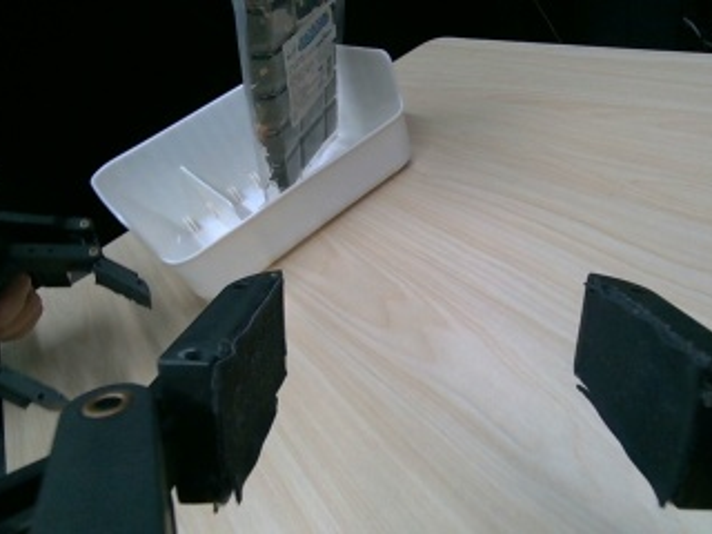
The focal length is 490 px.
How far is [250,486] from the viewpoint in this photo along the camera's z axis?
25.1cm

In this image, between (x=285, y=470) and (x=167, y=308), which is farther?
(x=167, y=308)

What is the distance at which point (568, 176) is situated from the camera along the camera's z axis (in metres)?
0.33

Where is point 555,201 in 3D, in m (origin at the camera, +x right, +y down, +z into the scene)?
(0.133, -0.044, 0.315)

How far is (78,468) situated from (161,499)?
0.01 meters

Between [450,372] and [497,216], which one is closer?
[450,372]

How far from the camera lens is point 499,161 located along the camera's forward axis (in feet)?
1.22

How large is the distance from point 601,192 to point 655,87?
0.451 ft

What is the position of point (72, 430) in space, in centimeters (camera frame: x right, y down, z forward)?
(-3.5, 2.1, 6.2)

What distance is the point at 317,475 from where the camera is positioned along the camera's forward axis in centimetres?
24.1

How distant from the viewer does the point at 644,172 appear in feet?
0.99

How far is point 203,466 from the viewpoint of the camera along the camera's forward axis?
0.07 metres

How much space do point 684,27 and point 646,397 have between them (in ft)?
4.75

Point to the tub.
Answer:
(359, 139)

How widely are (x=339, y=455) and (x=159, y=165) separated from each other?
0.31m

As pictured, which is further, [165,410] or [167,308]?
[167,308]

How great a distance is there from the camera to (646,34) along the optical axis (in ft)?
3.86

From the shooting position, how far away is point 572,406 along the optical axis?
0.707ft
